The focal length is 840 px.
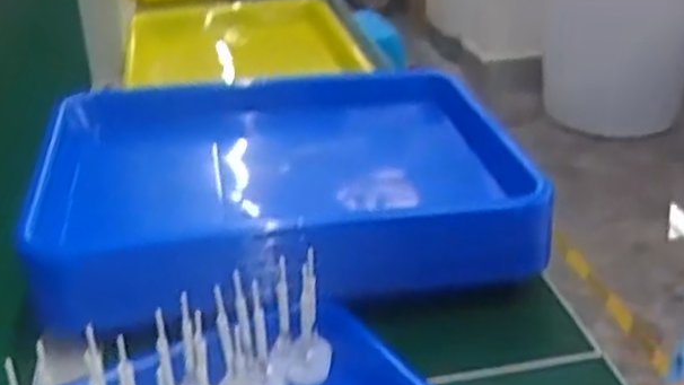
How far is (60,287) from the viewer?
1.594 feet

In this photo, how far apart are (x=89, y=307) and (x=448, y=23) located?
2337mm

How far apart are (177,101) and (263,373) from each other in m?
0.311

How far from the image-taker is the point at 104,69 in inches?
33.86

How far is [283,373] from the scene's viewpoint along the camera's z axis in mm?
484

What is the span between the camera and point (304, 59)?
1029mm

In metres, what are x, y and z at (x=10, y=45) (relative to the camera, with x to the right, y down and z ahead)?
(-0.346, -0.153, 0.873)

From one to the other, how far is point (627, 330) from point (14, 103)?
114.0 cm

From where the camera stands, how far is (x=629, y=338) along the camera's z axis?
1520 mm

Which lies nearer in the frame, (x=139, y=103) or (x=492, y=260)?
(x=492, y=260)

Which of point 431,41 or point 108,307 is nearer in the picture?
point 108,307

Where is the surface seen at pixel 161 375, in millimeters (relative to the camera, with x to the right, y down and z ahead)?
(-95, 96, 444)

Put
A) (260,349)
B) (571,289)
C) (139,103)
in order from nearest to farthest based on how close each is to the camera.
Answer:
(260,349), (139,103), (571,289)

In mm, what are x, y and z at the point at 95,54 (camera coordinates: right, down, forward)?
(-252, -141, 853)

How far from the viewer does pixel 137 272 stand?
1.593 feet

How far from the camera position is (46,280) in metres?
0.485

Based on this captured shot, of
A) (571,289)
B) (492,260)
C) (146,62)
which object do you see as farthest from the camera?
(571,289)

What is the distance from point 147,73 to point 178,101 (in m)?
0.609

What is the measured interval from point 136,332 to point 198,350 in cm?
6.5

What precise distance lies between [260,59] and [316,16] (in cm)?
12.1

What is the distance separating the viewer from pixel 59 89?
0.883 metres

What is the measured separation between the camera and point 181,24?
4.012ft
